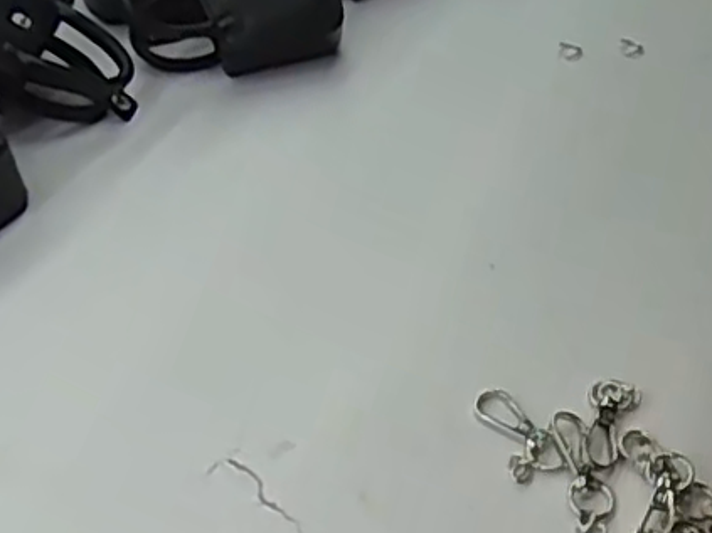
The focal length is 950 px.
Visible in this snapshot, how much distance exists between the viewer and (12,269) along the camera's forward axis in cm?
40.9

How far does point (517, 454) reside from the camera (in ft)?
1.03

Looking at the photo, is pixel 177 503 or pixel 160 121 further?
pixel 160 121

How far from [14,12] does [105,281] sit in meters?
0.13

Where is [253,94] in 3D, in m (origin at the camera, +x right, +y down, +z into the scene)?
(-0.049, -0.086, 0.491)

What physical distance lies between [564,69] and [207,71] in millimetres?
181

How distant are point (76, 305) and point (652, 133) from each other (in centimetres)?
29.7

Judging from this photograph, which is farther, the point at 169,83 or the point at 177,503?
the point at 169,83

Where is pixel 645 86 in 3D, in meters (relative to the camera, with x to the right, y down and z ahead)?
(0.153, -0.095, 0.483)

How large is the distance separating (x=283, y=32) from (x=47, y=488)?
239 millimetres

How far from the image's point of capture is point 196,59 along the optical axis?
19.25 inches

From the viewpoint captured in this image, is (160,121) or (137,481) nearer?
(137,481)

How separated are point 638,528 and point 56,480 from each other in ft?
0.62

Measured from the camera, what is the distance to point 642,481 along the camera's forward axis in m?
0.30

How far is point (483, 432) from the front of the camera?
32.4cm

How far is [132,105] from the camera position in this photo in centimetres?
47.0

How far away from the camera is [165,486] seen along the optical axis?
1.049 feet

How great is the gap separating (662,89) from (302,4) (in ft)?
0.62

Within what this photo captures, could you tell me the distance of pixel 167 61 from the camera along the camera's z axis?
492mm

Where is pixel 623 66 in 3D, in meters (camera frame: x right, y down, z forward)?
(0.140, -0.105, 0.481)

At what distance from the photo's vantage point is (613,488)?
303 mm
